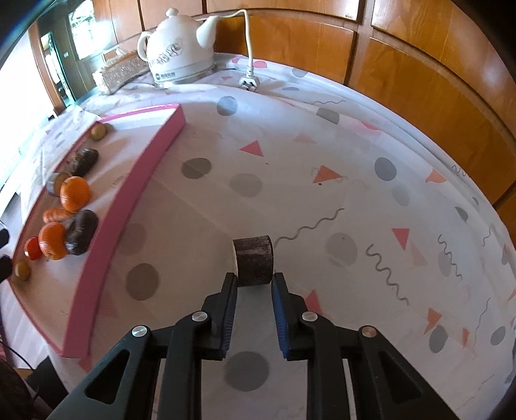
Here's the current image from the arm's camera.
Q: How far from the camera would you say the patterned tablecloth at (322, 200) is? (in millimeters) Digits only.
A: 180
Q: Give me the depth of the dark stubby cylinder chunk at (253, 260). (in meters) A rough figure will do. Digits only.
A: 0.12
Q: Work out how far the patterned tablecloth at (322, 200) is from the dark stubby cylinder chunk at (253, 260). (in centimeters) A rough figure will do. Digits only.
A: 10
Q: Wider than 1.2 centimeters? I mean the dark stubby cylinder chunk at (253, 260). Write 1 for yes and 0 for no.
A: 1
